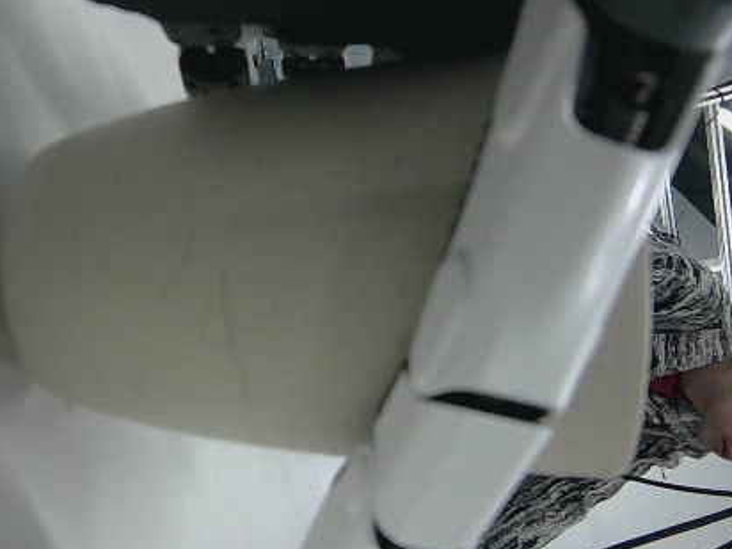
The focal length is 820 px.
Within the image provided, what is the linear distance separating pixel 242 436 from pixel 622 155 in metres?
0.080

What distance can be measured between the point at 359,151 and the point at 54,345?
2.47 inches

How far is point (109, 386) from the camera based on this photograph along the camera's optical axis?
133mm

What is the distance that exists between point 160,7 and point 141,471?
142mm

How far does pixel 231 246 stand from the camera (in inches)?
4.50

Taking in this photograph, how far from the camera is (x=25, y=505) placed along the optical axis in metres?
0.151

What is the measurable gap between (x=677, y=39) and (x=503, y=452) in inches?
1.80

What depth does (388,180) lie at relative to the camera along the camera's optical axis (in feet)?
0.351

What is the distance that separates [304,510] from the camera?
0.360 metres

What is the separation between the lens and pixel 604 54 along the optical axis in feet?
0.231

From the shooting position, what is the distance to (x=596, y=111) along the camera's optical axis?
73 mm

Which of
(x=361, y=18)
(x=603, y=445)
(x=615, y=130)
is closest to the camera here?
(x=615, y=130)

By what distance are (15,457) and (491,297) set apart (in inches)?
4.29

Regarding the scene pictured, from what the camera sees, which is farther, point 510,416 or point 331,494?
point 331,494

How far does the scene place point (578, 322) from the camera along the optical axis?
0.083 m

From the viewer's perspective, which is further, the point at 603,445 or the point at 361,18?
the point at 603,445

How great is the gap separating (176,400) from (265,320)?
2.5 centimetres

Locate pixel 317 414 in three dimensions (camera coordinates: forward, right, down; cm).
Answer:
(11.9, -0.7, 2.0)

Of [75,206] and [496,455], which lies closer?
[496,455]

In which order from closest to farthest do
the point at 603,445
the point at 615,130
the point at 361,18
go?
1. the point at 615,130
2. the point at 361,18
3. the point at 603,445

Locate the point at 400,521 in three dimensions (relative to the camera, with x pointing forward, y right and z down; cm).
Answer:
(10.1, 0.4, 3.0)

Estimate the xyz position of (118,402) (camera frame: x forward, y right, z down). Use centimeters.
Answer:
(13.7, -4.2, 2.2)

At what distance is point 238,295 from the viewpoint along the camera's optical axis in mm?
115
